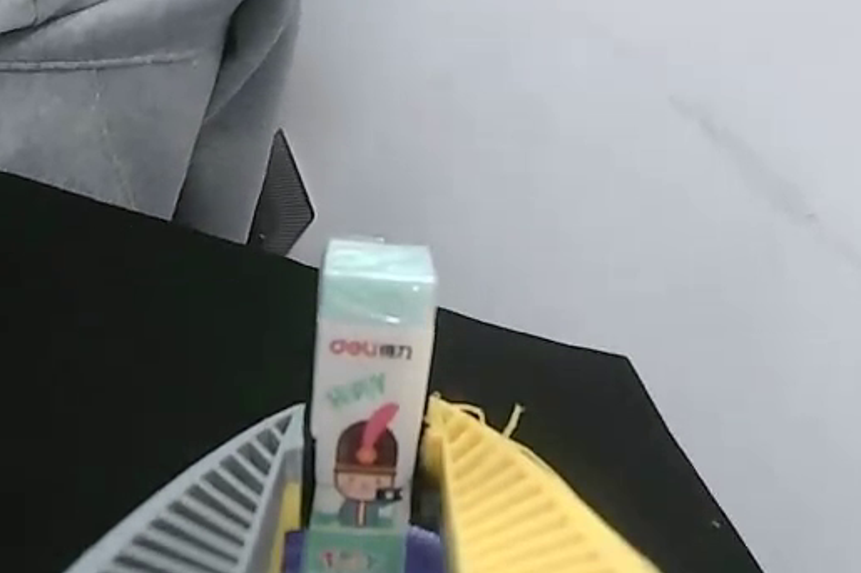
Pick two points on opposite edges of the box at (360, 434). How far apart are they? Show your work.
True size ≈ 1.7 cm
Edges: (309, 430), (419, 439)
Size in pixels = √((419 − 309)² + (439 − 430)²) = 110 px
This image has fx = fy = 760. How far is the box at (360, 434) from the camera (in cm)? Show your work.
Depth = focal length × true size ÷ size in pixels = 760 × 1.7 ÷ 110 = 11.7 cm
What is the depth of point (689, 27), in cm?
75.5
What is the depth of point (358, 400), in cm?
11.6
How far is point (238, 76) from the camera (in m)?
0.57
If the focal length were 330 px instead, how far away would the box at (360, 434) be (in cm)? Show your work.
Depth = focal length × true size ÷ size in pixels = 330 × 1.7 ÷ 110 = 5.1 cm
